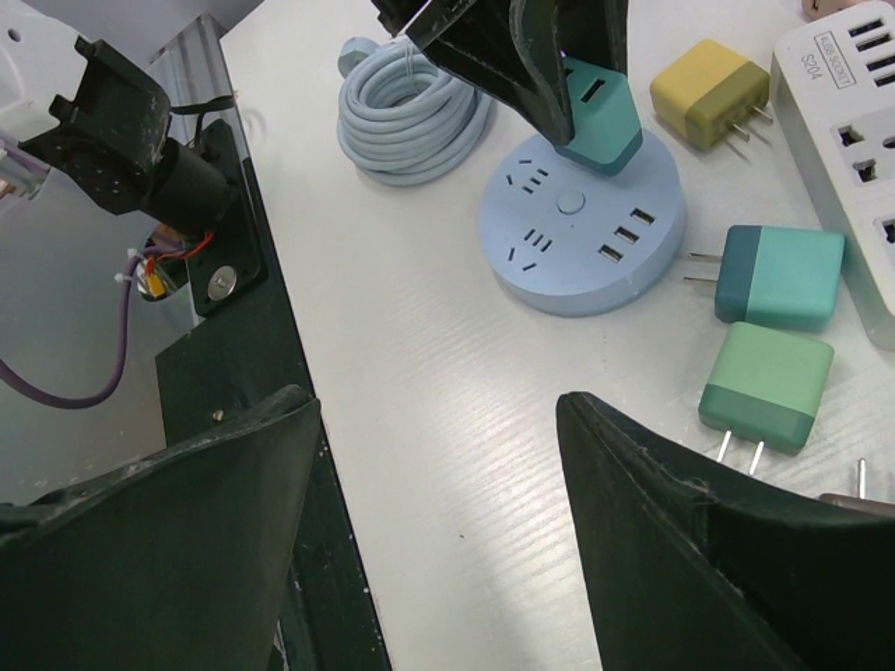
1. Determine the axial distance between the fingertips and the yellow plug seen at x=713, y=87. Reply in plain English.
The forward offset of the yellow plug seen at x=713, y=87 from the gripper's fingertips along the tool axis is 19.1cm.
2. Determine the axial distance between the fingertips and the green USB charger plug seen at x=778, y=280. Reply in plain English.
The forward offset of the green USB charger plug seen at x=778, y=280 from the gripper's fingertips along the tool axis is 8.6cm.
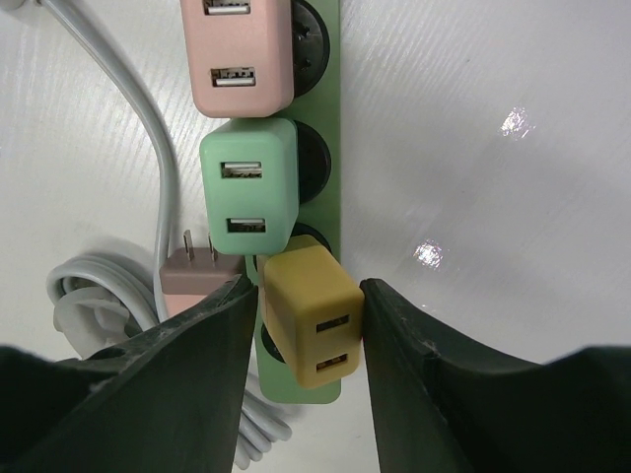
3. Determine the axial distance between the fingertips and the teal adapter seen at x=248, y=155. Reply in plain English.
The forward offset of the teal adapter seen at x=248, y=155 from the gripper's fingertips along the tool axis is 1.0cm.
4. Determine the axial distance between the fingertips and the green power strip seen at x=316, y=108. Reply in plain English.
The forward offset of the green power strip seen at x=316, y=108 from the gripper's fingertips along the tool axis is 5.5cm.
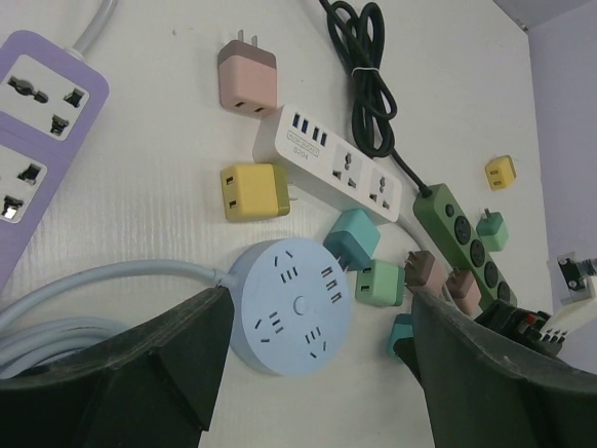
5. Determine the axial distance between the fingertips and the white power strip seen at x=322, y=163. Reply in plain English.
The forward offset of the white power strip seen at x=322, y=163 from the gripper's fingertips along the tool axis is 18.9cm.
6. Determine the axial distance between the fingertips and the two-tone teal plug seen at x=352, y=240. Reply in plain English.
The forward offset of the two-tone teal plug seen at x=352, y=240 from the gripper's fingertips along the tool axis is 15.3cm.
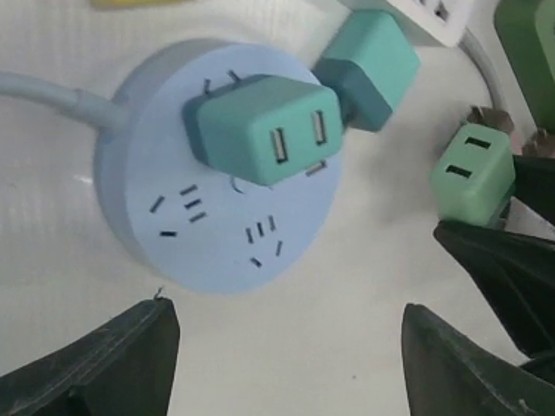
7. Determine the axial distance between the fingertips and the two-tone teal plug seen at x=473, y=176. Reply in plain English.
The forward offset of the two-tone teal plug seen at x=473, y=176 from the gripper's fingertips along the tool axis is 11.1cm.
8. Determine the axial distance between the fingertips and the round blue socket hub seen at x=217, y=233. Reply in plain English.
The forward offset of the round blue socket hub seen at x=217, y=233 from the gripper's fingertips along the tool axis is 7.6cm.
